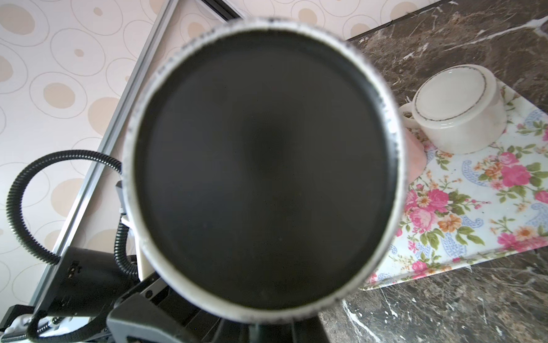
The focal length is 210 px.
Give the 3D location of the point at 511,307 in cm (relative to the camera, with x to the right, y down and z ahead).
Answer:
(25.0, 13.4, 22.5)

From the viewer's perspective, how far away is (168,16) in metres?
0.59

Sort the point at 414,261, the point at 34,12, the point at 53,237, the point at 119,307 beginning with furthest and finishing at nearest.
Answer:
the point at 53,237, the point at 34,12, the point at 414,261, the point at 119,307

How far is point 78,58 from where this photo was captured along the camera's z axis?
520mm

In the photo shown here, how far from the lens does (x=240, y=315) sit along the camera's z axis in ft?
0.19

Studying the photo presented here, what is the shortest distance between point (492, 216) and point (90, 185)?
2.675 feet

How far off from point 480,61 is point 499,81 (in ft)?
0.15

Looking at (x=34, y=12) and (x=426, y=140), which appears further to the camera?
(x=34, y=12)

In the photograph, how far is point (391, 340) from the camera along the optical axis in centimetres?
29.4

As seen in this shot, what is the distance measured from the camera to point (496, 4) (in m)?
0.32

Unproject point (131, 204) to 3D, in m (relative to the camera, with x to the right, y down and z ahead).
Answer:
(-0.038, 0.008, 0.055)

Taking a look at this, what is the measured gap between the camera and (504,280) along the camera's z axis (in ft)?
0.77

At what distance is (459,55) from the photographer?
34.1cm

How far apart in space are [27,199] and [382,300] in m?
0.81

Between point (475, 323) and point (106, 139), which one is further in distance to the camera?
point (106, 139)

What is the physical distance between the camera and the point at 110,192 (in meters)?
0.60

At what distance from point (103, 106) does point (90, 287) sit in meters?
0.54

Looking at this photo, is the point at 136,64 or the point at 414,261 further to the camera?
the point at 136,64

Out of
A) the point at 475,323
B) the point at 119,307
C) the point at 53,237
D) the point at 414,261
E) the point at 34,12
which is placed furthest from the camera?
the point at 53,237

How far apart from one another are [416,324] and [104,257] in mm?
385

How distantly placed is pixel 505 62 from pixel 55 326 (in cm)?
59.9

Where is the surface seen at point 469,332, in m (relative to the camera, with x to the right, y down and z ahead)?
(0.222, 0.170, 0.242)

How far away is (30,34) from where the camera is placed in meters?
0.47
